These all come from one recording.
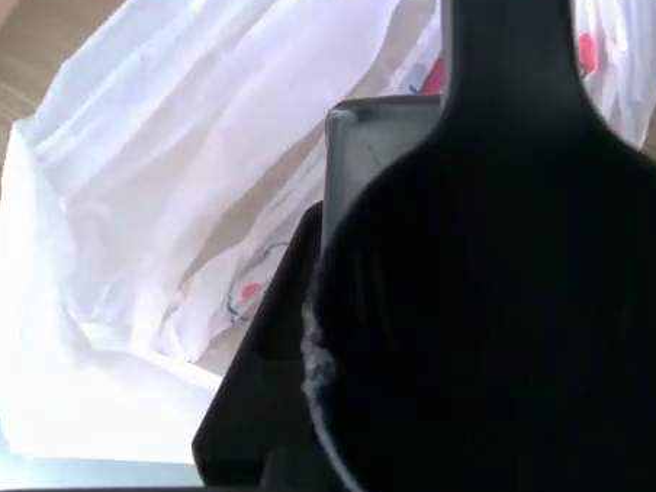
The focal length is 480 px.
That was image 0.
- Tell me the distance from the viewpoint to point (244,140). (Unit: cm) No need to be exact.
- 28 cm
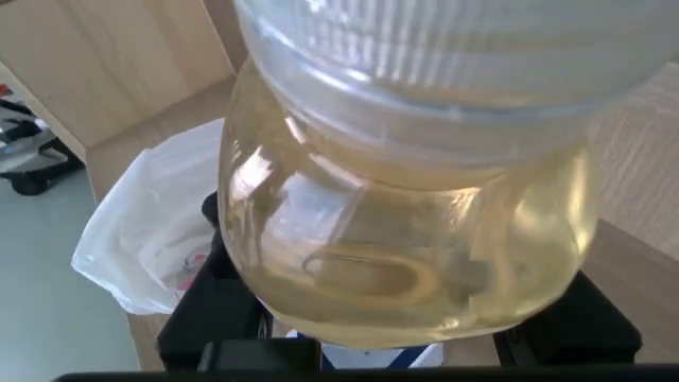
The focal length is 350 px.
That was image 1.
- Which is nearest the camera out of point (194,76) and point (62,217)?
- Point (194,76)
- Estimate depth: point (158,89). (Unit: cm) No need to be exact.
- 67 cm
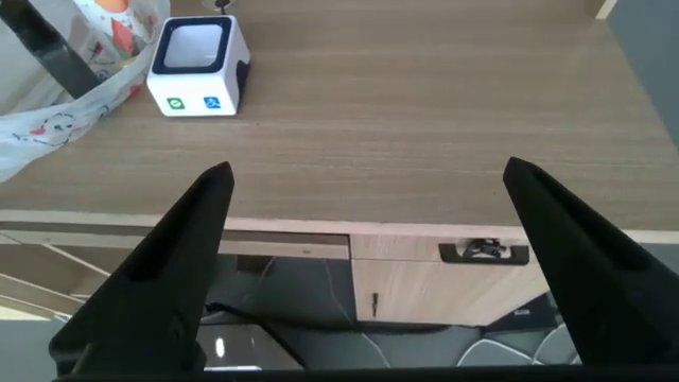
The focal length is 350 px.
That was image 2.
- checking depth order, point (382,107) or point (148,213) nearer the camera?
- Point (148,213)
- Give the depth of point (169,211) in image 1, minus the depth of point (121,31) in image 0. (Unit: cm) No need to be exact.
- 23 cm
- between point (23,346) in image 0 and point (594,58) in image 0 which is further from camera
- Point (594,58) in image 0
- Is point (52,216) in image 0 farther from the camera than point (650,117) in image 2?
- No
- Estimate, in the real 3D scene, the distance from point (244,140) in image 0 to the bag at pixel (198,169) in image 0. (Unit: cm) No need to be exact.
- 3 cm
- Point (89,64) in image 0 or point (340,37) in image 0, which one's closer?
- Point (89,64) in image 0
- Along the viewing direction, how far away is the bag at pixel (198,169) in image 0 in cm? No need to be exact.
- 28 cm
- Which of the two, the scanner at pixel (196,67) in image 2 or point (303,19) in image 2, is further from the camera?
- Point (303,19) in image 2
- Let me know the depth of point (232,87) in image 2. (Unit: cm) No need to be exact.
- 41 cm
